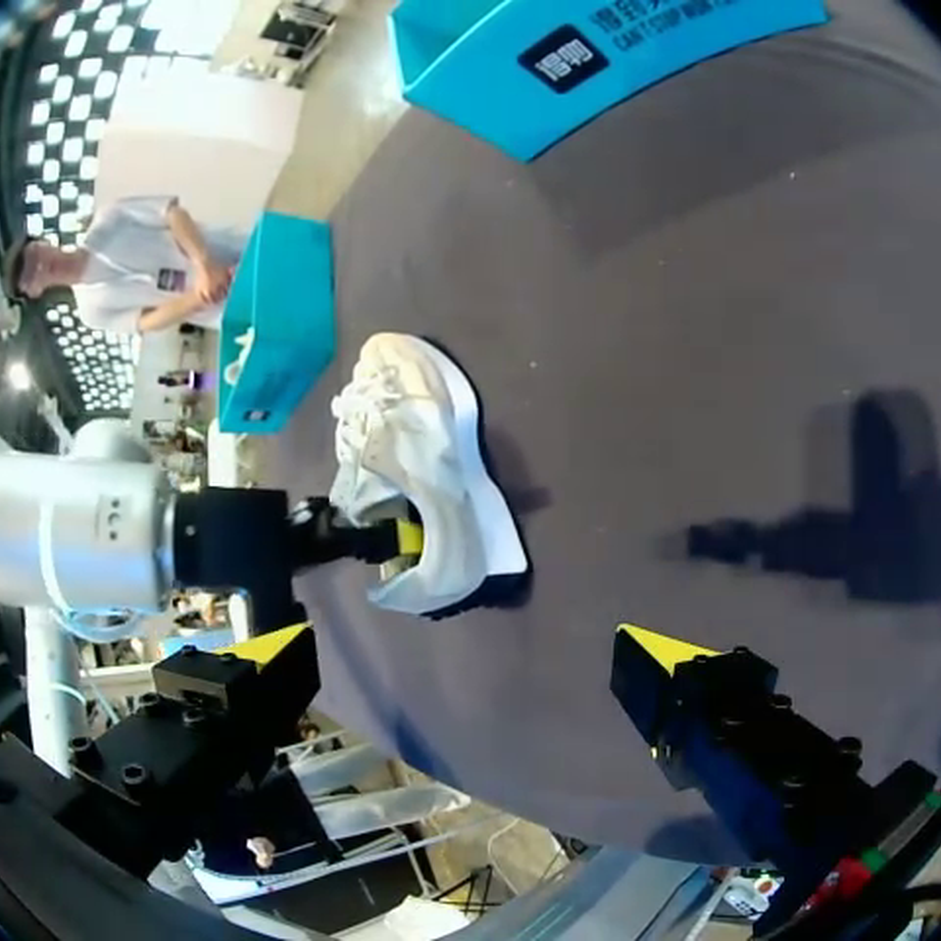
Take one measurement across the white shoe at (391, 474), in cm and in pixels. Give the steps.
Physical span: about 11.0 cm
Opposite edges: (335, 485), (462, 462)
Apparent span = sqrt((462 - 335)^2 + (485 - 462)^2) = 129 px
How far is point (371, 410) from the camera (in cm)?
33.2
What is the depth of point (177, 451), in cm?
598.3
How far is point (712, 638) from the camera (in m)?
0.218
